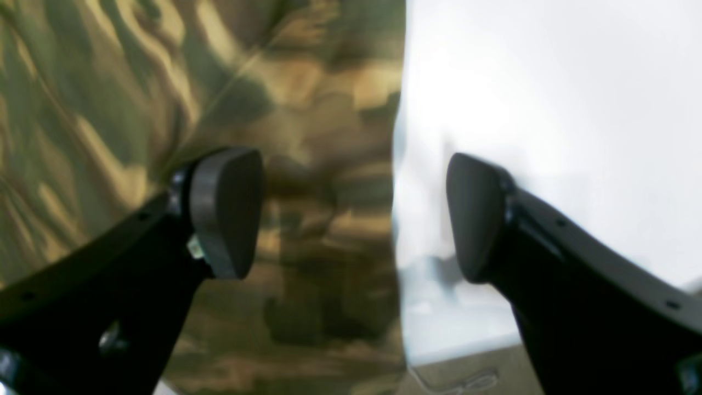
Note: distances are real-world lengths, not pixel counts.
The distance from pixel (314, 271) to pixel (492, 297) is 8 cm.
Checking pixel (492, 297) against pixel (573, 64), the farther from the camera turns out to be pixel (492, 297).
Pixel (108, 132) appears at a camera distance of 12 cm.
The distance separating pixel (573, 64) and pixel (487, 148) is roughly 4 cm.
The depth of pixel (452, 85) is 11 cm.
